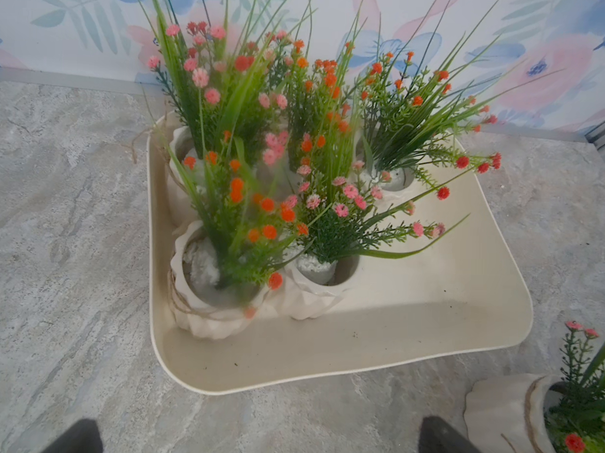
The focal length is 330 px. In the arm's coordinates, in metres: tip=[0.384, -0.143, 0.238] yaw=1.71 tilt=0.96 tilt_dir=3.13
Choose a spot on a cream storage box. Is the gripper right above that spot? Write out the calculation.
Cream storage box: pixel (408, 315)
Going straight down, the gripper lands at: (206, 427)
Offset right in the image ≈ 0.220 m
Offset up in the image ≈ 0.105 m
Image right, in the arm's axes = (cos(yaw), sin(yaw)) = (cos(1.71), sin(1.71)) = (-0.139, 0.990)
Image up, in the arm's axes = (-sin(yaw), cos(yaw)) = (-0.990, -0.139)
Move = offset right * image right + offset up * image up = 0.220 * (-0.139, 0.990) + 0.105 * (-0.990, -0.139) = (-0.135, 0.203) m
Goal = tip + move = (0.384, -0.143) + (-0.135, 0.203) = (0.249, 0.060) m
Distance to move = sqrt((-0.135)^2 + 0.203^2) = 0.244 m
Lined up (within 0.02 m)? 0.244 >= 0.02, so no
